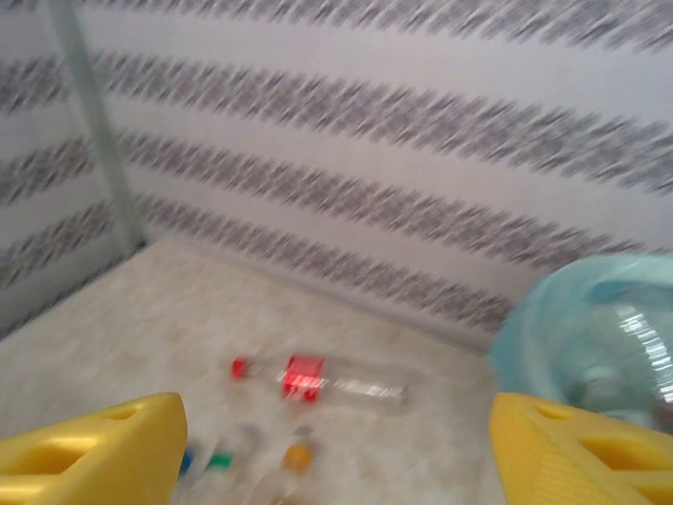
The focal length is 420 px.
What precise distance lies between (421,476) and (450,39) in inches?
19.95

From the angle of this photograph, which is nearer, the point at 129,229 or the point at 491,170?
the point at 491,170

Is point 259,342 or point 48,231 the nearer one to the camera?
point 259,342

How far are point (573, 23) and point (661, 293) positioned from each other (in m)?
0.270

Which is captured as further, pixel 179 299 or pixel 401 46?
pixel 179 299

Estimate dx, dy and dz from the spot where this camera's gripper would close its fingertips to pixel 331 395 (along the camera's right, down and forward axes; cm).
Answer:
(-0.7, 15.2, 46.7)

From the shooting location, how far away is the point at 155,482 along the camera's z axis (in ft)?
0.260

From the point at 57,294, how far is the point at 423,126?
748mm

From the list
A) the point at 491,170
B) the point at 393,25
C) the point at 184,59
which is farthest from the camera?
the point at 184,59

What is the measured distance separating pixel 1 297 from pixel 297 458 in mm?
605

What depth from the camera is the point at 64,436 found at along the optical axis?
0.070 metres

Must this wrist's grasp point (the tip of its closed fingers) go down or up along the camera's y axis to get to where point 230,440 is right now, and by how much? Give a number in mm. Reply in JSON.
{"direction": "down", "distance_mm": 181}

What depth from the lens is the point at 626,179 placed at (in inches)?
17.75

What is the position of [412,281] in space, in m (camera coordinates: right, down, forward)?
(0.120, 0.039, 0.655)

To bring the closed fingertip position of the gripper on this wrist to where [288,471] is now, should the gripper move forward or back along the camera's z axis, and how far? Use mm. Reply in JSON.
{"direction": "forward", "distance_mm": 371}

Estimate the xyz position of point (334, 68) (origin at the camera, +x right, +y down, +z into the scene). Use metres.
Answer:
(-0.002, -0.243, 0.533)

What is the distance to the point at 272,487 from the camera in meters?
0.463

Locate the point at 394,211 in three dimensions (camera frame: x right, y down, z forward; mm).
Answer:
(85, -66, 605)

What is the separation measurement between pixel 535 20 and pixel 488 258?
11.43 inches

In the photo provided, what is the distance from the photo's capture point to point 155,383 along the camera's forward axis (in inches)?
23.49

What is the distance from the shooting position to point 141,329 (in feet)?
2.235

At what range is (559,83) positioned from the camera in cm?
43.3

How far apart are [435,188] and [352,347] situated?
27.7cm

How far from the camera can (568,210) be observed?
49.5cm

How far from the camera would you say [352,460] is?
508 millimetres

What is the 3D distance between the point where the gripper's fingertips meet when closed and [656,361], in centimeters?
43.2

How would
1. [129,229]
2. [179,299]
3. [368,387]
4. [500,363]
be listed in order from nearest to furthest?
[500,363]
[368,387]
[179,299]
[129,229]
